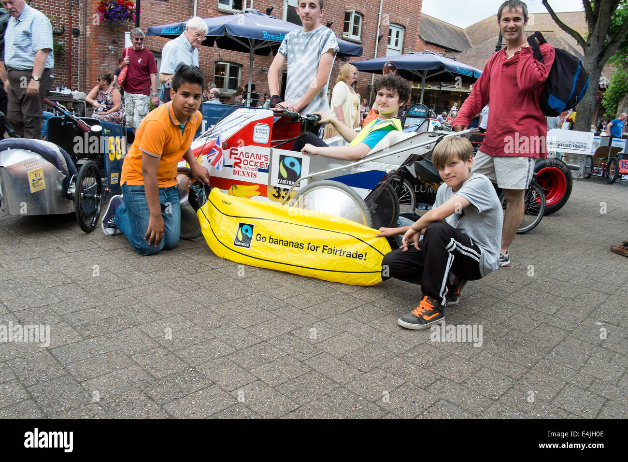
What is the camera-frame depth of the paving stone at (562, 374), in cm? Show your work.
Opposite edges: (530, 376), (591, 377)
Real span parallel to the image plane ≈ 33.6 cm
Apparent span = √((591 − 530)² + (377 − 376)²) = 61 px
Focal length ≈ 480 px
Distance = focal length × real span / apparent span = 480 × 33.6 / 61 = 264.4 cm
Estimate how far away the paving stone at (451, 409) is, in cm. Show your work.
Opposite edges: (420, 416), (475, 415)
Real span parallel to the image plane ≈ 25.6 cm
Apparent span = √((475 − 420)² + (416 − 415)²) = 55 px
Distance = focal length × real span / apparent span = 480 × 25.6 / 55 = 223.4 cm
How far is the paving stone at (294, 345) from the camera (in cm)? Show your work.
Opposite edges: (273, 349), (321, 341)
Real span parallel to the image plane ≈ 27.2 cm
Apparent span = √((321 − 273)² + (349 − 341)²) = 49 px
Distance = focal length × real span / apparent span = 480 × 27.2 / 49 = 266.4 cm
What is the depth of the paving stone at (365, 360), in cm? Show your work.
Opposite edges: (343, 360), (394, 354)
Real span parallel to the image plane ≈ 28.2 cm
Apparent span = √((394 − 343)² + (360 − 354)²) = 51 px
Distance = focal length × real span / apparent span = 480 × 28.2 / 51 = 265.4 cm
